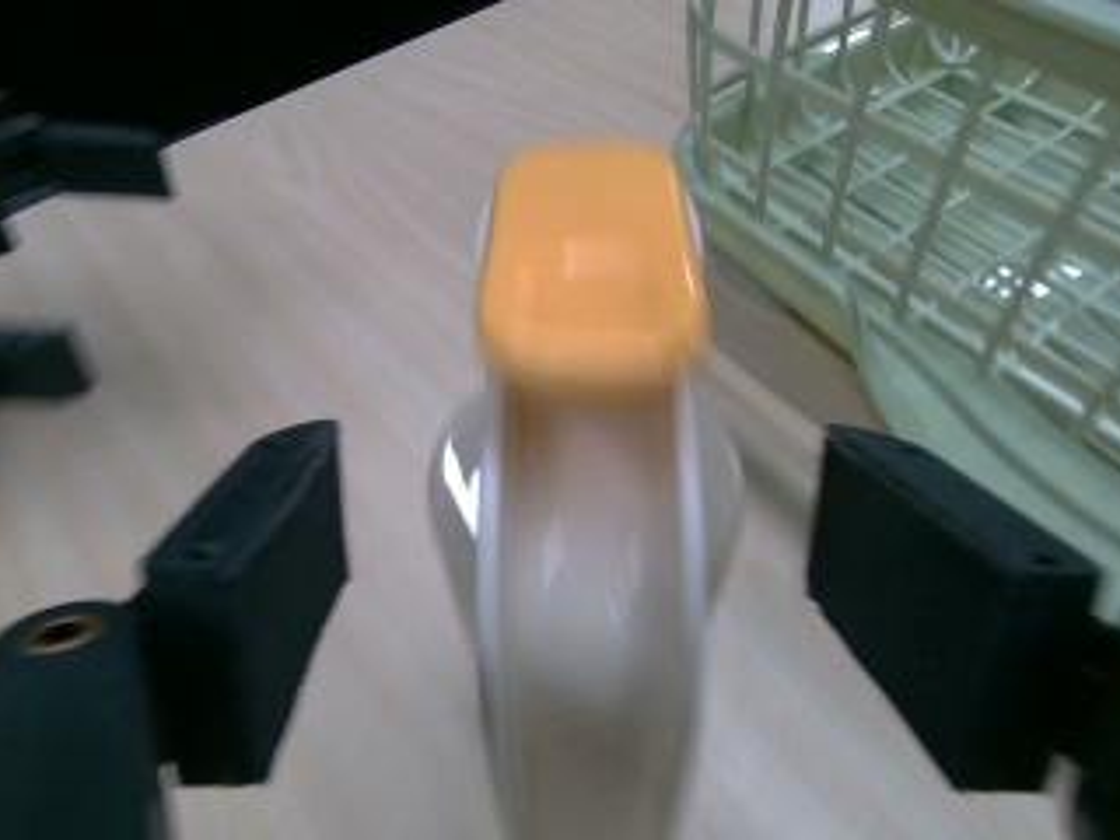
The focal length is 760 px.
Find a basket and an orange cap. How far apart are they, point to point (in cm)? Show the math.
Basket: at (964, 162), depth ≈ 18.9 cm
Orange cap: at (593, 306), depth ≈ 8.3 cm
Offset across the image ≈ 11.7 cm
Depth offset = 18.9 - 8.3 = 10.6 cm
Straight-line distance = √(offset across the image² + depth offset²) = √(11.7² + 10.6²) = 15.8 cm
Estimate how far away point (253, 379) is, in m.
0.303
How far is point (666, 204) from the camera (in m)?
0.093
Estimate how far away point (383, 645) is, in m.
0.236
